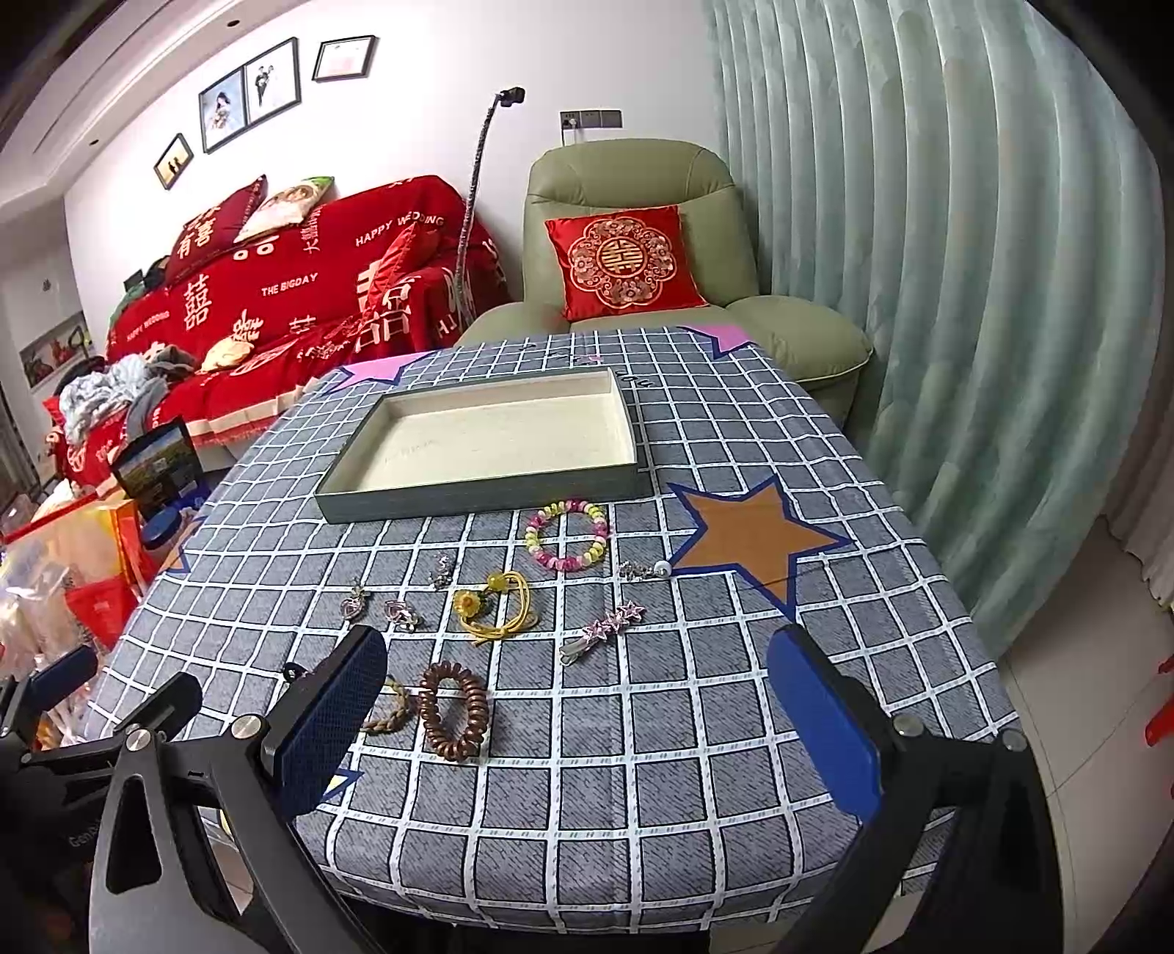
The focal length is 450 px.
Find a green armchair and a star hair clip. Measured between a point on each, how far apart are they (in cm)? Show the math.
Green armchair: pixel (821, 349), depth ≈ 85.5 cm
Star hair clip: pixel (625, 614), depth ≈ 28.2 cm
Offset in the image plane ≈ 65.8 cm
Depth offset = 85.5 − 28.2 = 57.3 cm
Total distance = √(offset in the image plane² + depth offset²) = √(65.8² + 57.3²) = 87.3 cm
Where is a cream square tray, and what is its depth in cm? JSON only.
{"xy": [536, 439], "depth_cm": 46.0}
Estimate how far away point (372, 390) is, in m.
0.64
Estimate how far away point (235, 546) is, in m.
0.37
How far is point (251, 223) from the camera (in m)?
1.32
